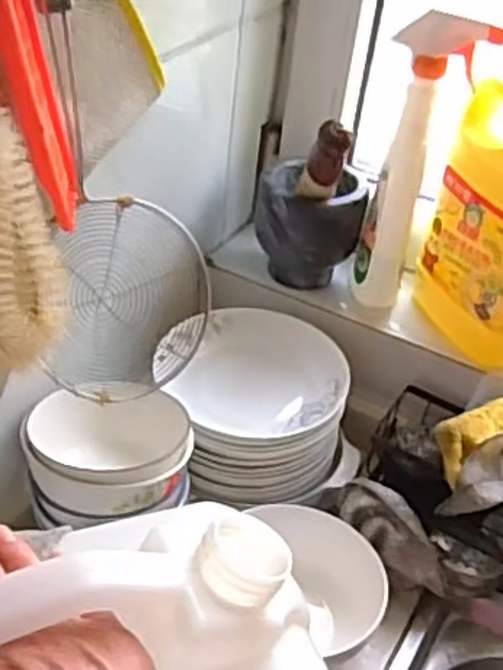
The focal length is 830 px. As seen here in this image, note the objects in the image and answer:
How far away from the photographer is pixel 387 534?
704 mm

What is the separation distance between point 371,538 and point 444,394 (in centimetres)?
16.7

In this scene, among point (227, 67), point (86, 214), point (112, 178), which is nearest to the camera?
point (86, 214)

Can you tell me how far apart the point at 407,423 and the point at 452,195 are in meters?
0.214

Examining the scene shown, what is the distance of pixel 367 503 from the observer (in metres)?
0.732

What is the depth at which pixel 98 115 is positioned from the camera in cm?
57.6

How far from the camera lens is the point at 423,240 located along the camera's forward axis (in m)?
0.835

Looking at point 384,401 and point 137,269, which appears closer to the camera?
point 137,269

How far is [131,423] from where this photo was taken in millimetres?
686

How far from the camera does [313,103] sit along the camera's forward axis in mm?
867

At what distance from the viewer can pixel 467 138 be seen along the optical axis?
0.757m

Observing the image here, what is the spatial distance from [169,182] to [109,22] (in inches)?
8.65

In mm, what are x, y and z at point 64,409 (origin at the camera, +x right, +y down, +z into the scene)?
(-151, 61, 662)

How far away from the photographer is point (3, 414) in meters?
0.645

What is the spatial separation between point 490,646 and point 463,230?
378 millimetres

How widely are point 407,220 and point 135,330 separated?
0.322 metres

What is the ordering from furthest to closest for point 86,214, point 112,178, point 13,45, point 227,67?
point 227,67 > point 112,178 > point 86,214 > point 13,45

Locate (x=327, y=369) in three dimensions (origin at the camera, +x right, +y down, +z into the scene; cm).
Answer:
(6.9, 3.4, 77.0)

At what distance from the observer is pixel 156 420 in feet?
2.268

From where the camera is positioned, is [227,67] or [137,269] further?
[227,67]

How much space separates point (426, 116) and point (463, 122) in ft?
0.106

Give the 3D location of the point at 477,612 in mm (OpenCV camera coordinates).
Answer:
(203, 250, 735)

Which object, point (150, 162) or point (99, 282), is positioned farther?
point (150, 162)
